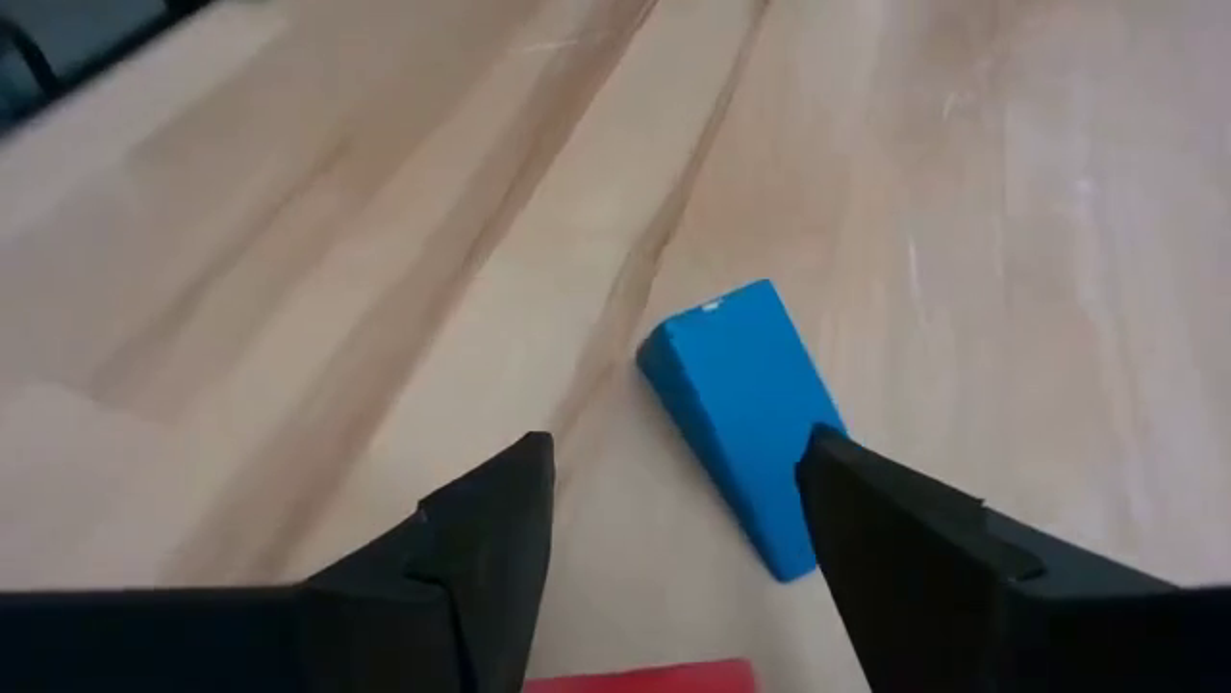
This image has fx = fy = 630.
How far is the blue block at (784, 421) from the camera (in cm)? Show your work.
Real span: about 3.0 cm
Edge pixels: (703, 464), (829, 399)
Span in the image = sqrt((829 - 703)^2 + (464 - 399)^2) = 142 px
Depth = focal length * real span / span in the image = 630 * 3.0 / 142 = 13.3 cm
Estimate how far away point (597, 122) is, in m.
0.22
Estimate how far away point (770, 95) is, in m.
0.23
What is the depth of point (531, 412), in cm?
15.0
